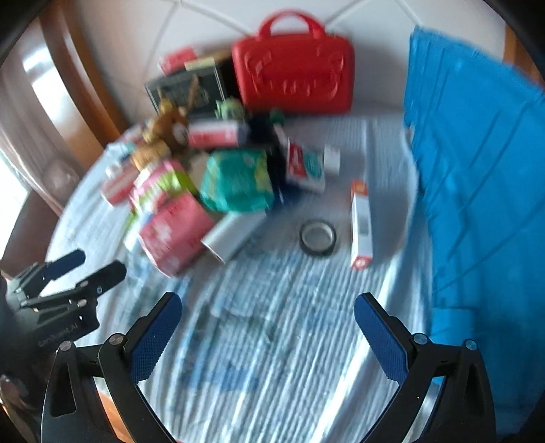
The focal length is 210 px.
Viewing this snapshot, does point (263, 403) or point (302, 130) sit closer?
point (263, 403)

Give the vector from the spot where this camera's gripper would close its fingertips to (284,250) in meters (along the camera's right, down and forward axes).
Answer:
(0.020, -0.011, 0.164)

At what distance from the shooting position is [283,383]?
0.205 meters

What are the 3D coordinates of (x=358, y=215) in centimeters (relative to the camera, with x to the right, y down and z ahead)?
(12.6, -2.3, 27.5)

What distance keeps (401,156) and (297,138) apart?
0.234 m

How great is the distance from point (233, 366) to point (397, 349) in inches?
8.66

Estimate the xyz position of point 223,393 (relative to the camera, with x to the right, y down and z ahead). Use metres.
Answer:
(-0.056, 0.201, 0.202)

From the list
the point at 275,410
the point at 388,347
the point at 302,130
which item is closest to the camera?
the point at 388,347

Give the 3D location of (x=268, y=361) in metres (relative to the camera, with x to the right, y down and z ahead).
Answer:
(0.000, 0.157, 0.222)

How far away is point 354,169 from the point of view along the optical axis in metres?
0.358

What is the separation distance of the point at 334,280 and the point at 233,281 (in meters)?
0.136

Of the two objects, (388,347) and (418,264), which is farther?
(418,264)

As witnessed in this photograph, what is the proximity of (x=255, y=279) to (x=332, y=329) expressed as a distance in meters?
0.120

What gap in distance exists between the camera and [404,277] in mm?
249

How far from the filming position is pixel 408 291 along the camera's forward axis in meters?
0.238

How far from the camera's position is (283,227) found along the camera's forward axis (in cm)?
31.2

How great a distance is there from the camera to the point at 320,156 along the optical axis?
0.372 metres

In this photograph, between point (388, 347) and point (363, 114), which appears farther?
point (363, 114)

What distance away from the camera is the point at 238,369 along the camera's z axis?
0.218m

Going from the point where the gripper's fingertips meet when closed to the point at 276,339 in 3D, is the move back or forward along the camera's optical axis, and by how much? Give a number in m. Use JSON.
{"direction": "forward", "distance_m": 0.105}

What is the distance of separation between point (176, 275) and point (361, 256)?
0.260 m

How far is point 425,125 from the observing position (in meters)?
0.260

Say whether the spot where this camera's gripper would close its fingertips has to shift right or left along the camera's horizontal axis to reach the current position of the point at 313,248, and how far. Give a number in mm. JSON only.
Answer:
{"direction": "right", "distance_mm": 60}

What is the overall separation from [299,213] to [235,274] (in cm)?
13.3

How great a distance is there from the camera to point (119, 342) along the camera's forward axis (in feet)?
0.189

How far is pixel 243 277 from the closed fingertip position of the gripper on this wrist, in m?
0.157

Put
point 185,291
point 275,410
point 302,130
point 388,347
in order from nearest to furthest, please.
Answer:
point 388,347
point 275,410
point 185,291
point 302,130
